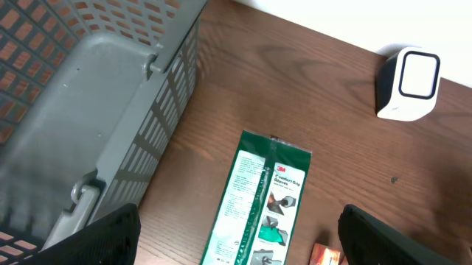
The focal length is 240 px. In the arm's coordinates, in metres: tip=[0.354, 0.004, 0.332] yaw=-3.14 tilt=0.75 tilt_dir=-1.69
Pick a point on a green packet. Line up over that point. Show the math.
Green packet: at (251, 232)
Where the gripper would land: (214, 205)
Gap right in the picture ≈ 0.065 m
Gap up in the picture ≈ -0.044 m
Picture right, in the arm's axes = (cos(yaw), sin(yaw)) = (cos(-3.14), sin(-3.14)) = (-1.000, -0.002)
Picture up, in the arm's axes = (-sin(yaw), cos(yaw)) = (0.002, -1.000)
Move = gap right · picture right + gap up · picture up = 0.065 · (-1.000, -0.002) + (-0.044) · (0.002, -1.000) = (-0.065, 0.044) m
Target = tip + move = (0.354, 0.004) + (-0.065, 0.044) = (0.289, 0.048) m
Distance to move = √((-0.065)² + 0.044²) = 0.078 m
Lined up before the move (within 0.02 m)? 0.078 ≥ 0.02, so no
